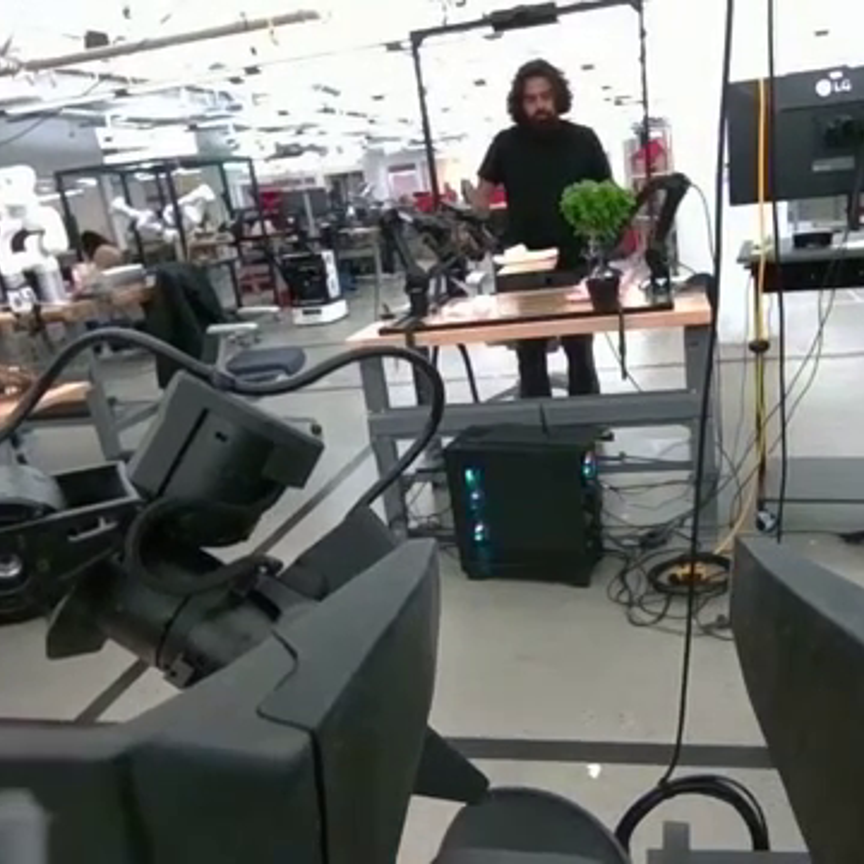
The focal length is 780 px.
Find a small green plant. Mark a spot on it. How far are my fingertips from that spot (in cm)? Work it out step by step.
Where the fingertips would meet: at (582, 569), depth ~ 10.9 cm
Small green plant: at (596, 202), depth ~ 247.9 cm
Ahead = object depth - fingertip depth = 247.9 - 10.9 = 237.0 cm
Right of the fingertips ~ 27.4 cm
Down from the fingertips ~ -76.7 cm
Straight-line distance = sqrt(ahead**2 + right**2 + down**2) = sqrt(237.0**2 + 27.4**2 + (-76.7)**2) = 250.6 cm
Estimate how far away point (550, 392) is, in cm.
281.7
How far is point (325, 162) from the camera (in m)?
5.548
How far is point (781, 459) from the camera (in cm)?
289.0
